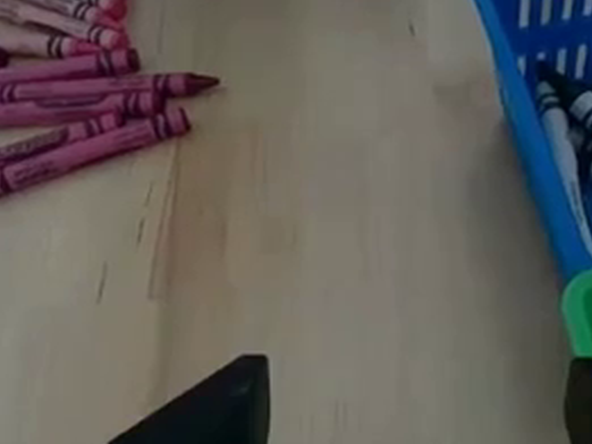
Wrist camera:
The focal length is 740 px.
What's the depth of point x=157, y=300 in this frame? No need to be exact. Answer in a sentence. Point x=157, y=300 appears at a camera distance of 24cm.
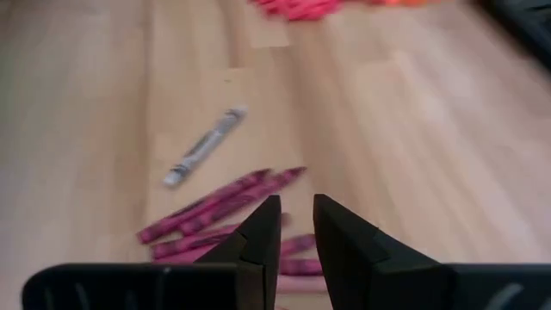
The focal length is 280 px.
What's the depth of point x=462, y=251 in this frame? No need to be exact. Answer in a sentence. Point x=462, y=251 appears at a camera distance of 18cm.
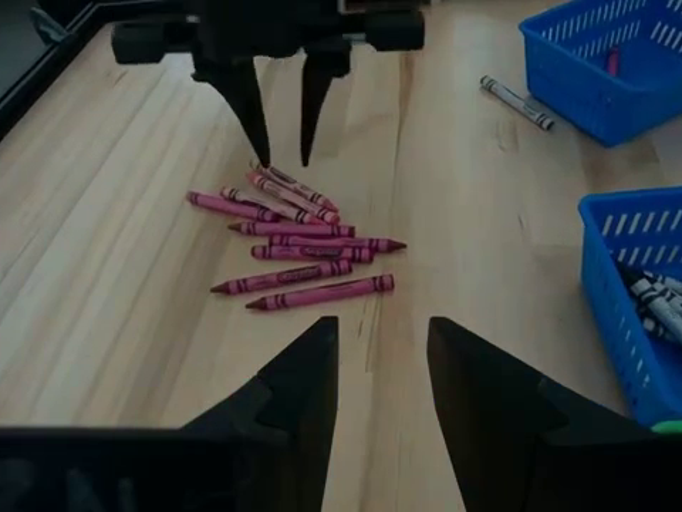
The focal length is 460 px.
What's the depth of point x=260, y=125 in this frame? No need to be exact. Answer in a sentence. Point x=260, y=125 appears at a camera distance of 30cm.
